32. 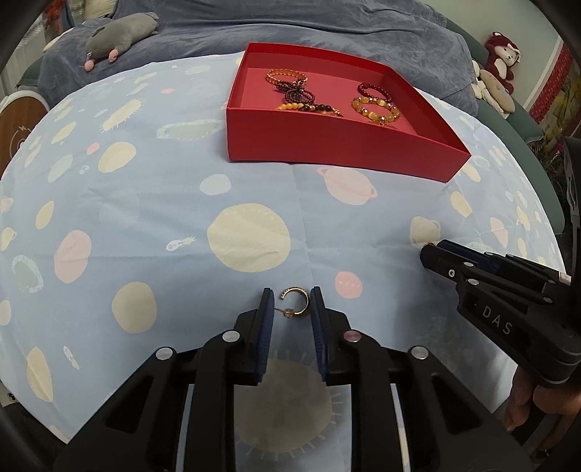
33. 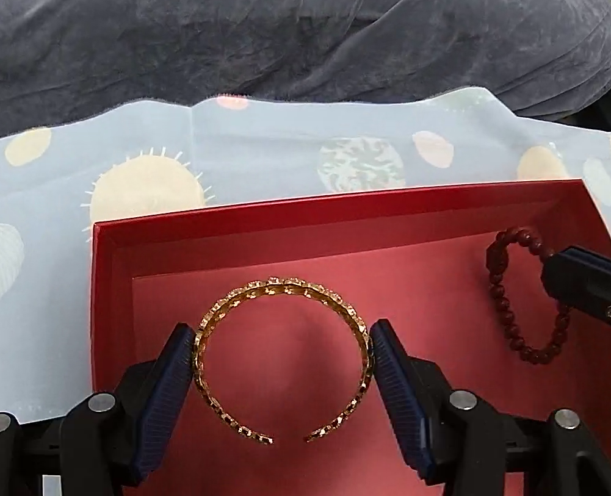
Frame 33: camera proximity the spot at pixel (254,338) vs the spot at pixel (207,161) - The spot at pixel (254,338)
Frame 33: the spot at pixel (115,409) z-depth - 71 mm
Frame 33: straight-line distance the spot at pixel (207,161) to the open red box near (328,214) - 83 mm
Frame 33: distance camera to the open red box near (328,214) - 146 mm
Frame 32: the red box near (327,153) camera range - 171 mm
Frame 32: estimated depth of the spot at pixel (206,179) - 160 mm
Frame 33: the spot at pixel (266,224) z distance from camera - 142 mm
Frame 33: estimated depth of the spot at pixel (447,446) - 68 mm
